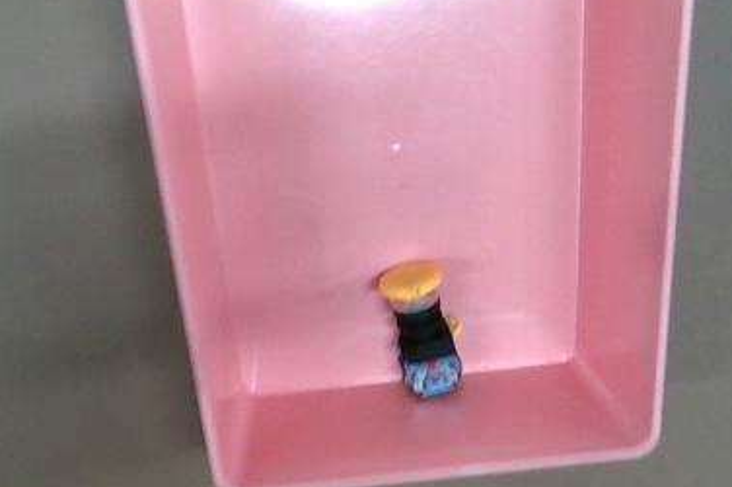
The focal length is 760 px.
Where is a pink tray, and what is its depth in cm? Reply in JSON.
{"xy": [413, 55], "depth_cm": 42.0}
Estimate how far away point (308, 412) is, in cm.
48.2
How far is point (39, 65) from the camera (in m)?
0.42
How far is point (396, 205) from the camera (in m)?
0.46
